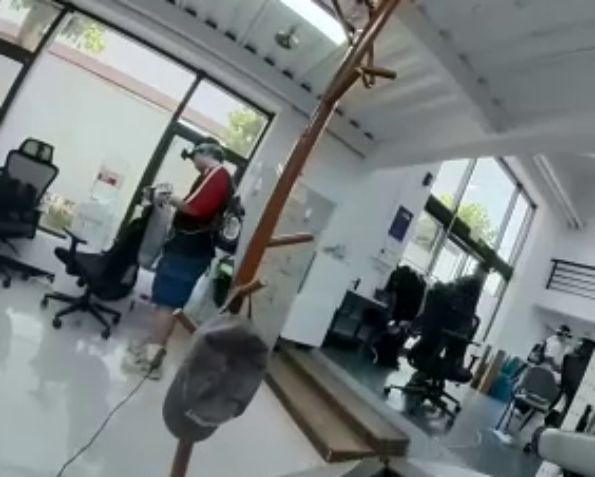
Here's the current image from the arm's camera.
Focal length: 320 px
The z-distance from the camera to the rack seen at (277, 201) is 593 mm.
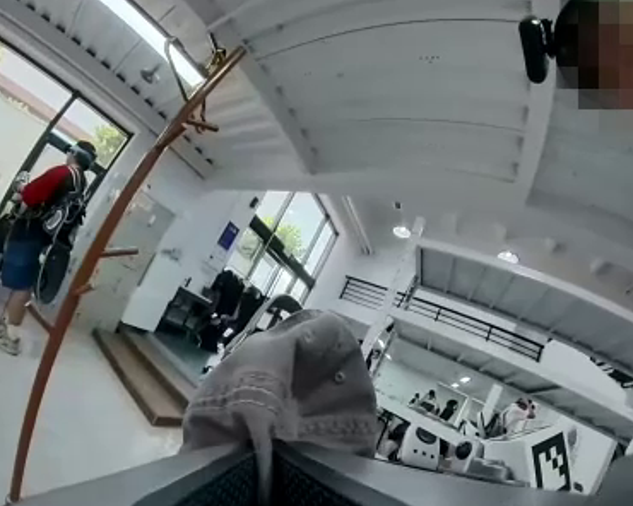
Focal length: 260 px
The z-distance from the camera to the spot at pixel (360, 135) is 2391 mm.
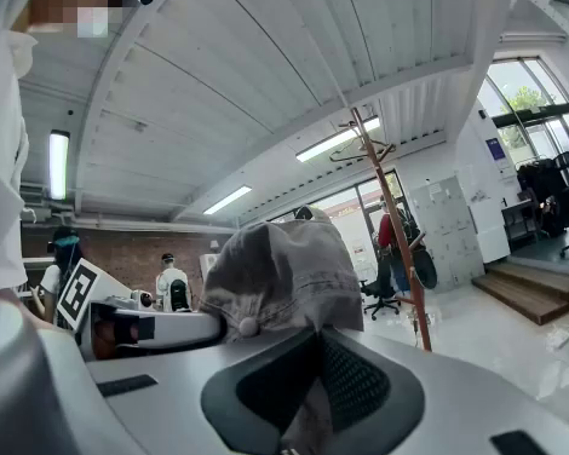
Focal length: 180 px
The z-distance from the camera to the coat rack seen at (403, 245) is 607 mm.
